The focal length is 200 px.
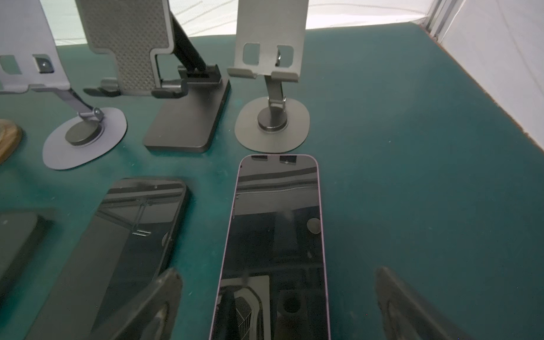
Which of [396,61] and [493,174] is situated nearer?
[493,174]

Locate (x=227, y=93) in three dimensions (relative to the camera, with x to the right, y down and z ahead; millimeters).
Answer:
(-59, -94, 261)

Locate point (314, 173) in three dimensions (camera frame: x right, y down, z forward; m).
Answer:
(0.040, 0.003, 0.189)

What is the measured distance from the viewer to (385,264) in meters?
0.146

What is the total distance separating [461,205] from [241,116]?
0.226 m

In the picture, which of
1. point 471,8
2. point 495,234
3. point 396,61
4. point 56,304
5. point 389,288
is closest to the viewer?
point 389,288

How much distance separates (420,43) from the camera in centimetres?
32.0

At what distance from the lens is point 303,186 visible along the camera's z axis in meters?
0.182

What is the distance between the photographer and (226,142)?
214mm

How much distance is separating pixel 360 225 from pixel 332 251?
0.032m

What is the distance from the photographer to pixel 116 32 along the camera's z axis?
0.146m

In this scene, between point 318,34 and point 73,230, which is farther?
point 318,34

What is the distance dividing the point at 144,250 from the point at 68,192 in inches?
4.11

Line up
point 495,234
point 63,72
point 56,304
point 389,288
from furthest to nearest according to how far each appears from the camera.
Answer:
point 63,72
point 495,234
point 56,304
point 389,288

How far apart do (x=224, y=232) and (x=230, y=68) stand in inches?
5.08

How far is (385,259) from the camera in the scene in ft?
0.485

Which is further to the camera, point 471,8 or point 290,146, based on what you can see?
point 471,8

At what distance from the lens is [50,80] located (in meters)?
0.180

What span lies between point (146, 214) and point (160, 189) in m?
0.023

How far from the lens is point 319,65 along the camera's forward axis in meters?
0.292

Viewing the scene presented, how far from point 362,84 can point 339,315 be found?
9.77 inches

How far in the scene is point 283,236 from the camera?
0.158 metres

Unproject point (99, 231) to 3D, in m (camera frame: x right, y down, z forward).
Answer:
(-0.143, 0.048, 0.162)
